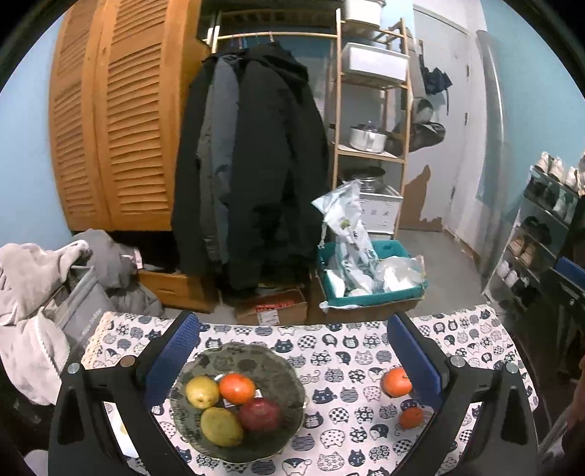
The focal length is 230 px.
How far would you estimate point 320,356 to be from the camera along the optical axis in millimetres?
416

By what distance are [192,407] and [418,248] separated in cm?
172.5

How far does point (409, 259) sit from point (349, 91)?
814 millimetres

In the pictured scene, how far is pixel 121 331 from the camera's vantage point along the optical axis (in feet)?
1.356

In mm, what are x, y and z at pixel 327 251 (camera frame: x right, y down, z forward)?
(125, 49, 809)

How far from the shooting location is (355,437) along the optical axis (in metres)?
0.261

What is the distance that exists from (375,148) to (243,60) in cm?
57.2

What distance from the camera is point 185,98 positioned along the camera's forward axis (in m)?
0.538

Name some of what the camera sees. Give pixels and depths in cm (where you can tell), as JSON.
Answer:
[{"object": "small sticker", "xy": [258, 393]}, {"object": "dark red apple", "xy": [260, 414], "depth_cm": 27.6}, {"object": "yellow-green mango-shaped fruit", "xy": [220, 426], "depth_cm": 24.7}, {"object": "desk", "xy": [345, 352], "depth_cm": 43.3}, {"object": "yellow pear", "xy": [201, 392], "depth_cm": 29.6}]

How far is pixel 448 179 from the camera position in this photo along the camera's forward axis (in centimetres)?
156.9

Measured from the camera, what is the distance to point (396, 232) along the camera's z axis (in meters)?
0.885

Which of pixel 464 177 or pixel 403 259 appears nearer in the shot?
pixel 403 259

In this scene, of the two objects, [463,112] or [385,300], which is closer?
[385,300]

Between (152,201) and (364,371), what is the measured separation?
807 mm

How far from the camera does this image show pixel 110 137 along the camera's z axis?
546mm

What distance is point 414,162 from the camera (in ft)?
4.979

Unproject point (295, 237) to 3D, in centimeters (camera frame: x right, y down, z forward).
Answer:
(0.8, -0.3, 72.2)

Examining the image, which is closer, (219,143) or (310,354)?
(310,354)
